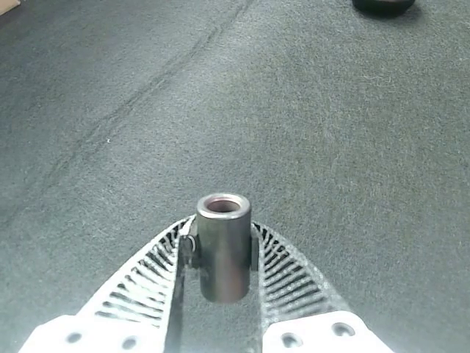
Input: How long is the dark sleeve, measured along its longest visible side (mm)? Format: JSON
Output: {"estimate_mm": 41}
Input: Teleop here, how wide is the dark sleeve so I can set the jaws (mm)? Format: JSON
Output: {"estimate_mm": 21}
